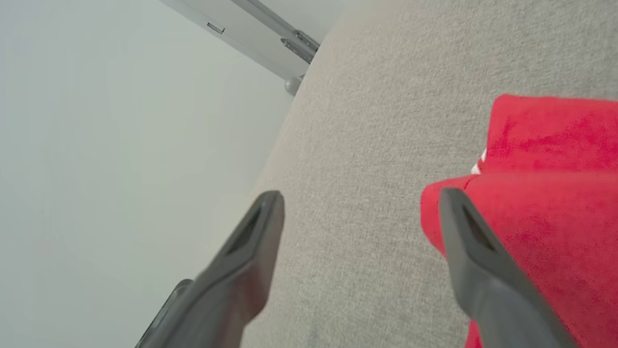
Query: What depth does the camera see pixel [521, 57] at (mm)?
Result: Roughly 203 millimeters.
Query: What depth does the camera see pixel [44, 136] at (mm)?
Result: Roughly 920 millimeters.
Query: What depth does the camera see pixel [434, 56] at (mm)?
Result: Roughly 274 millimeters.
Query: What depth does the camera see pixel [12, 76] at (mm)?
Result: Roughly 886 millimeters.
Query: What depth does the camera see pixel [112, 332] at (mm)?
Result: Roughly 970 millimeters.
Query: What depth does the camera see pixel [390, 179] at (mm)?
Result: Roughly 261 millimeters.
